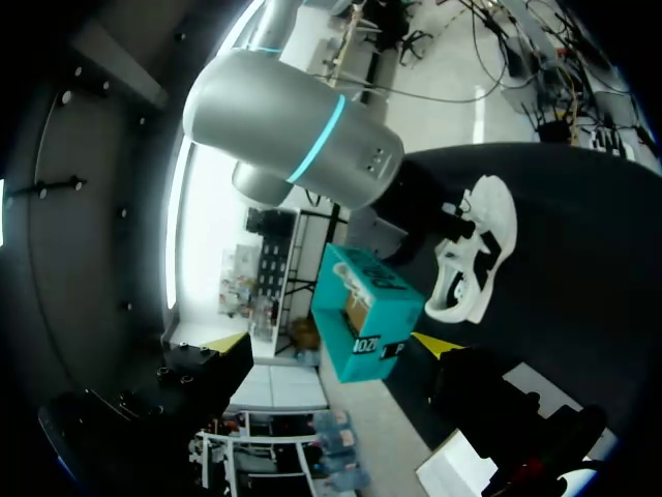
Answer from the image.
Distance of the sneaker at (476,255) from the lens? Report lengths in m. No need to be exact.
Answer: 0.3 m
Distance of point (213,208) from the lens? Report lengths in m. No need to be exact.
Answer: 2.8 m
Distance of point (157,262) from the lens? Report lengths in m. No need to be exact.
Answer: 2.5 m
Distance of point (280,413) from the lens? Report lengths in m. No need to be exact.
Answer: 2.3 m
